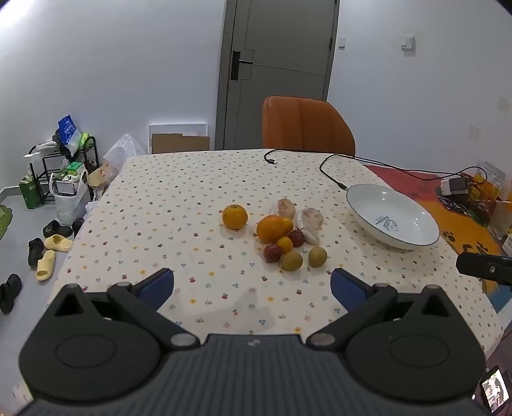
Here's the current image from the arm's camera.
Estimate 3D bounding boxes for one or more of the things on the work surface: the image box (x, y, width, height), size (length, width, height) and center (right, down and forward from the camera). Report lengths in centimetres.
- green round fruit: [281, 251, 22, 20], [2.7, 1.7, 1.9], [4.7, 7.2, 30.5] cm
- green round fruit: [308, 246, 20, 22], [2.2, 2.1, 2.0], [8.4, 7.0, 31.6] cm

